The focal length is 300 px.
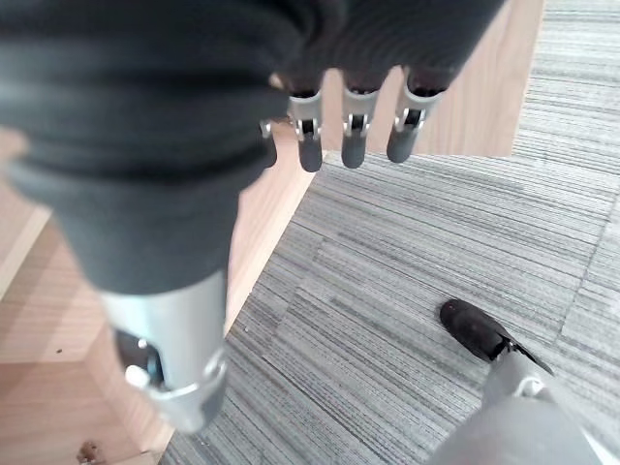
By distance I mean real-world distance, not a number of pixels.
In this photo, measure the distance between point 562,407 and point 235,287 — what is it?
617 mm

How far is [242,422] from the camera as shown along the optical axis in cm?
63.8

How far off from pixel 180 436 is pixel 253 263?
16.43 inches

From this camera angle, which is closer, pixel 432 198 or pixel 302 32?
pixel 302 32

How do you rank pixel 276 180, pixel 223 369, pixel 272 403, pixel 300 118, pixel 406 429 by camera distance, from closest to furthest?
pixel 223 369, pixel 300 118, pixel 406 429, pixel 272 403, pixel 276 180

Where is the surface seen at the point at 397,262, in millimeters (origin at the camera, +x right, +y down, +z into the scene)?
(207, 30, 618)

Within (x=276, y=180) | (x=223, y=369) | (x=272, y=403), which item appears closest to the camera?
(x=223, y=369)

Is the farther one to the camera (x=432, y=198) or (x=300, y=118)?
(x=432, y=198)

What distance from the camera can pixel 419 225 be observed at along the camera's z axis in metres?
0.625

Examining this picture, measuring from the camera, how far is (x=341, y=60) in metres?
0.075

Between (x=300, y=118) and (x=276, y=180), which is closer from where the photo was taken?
(x=300, y=118)

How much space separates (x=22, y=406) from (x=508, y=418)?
2.430ft

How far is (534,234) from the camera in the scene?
1.763 feet

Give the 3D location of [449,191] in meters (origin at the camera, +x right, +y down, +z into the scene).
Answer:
(0.313, -0.114, 0.625)

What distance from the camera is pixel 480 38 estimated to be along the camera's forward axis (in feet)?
0.244

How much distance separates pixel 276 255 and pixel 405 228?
0.303 m

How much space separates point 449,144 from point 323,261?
34.2 cm

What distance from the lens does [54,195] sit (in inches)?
2.10

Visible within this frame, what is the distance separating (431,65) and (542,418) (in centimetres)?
22.8

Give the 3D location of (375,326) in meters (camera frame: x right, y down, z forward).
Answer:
(0.155, 0.154, 0.592)

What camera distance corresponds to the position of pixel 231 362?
698 millimetres

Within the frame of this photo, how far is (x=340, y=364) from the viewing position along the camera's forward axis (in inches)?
23.44

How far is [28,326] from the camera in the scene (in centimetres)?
58.4
